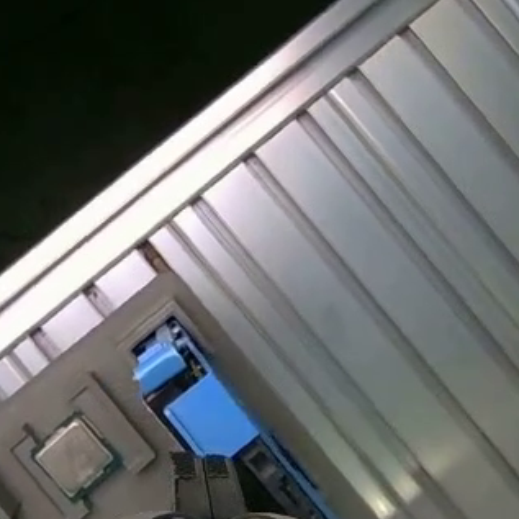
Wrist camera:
Someone told to hand over the right one of the disk and the square silver chip at (76, 452), as seen in this photo, gives the disk. Was that wrong?

no

Of the disk or the square silver chip at (76, 452), which would a right-moving sweep hit last?

the disk

Is it true that the square silver chip at (76, 452) is closer to the camera than the disk?

no

If a sensor reports each object's distance from the lens in meters, which reading would be lower, the square silver chip at (76, 452) or the disk?

the disk

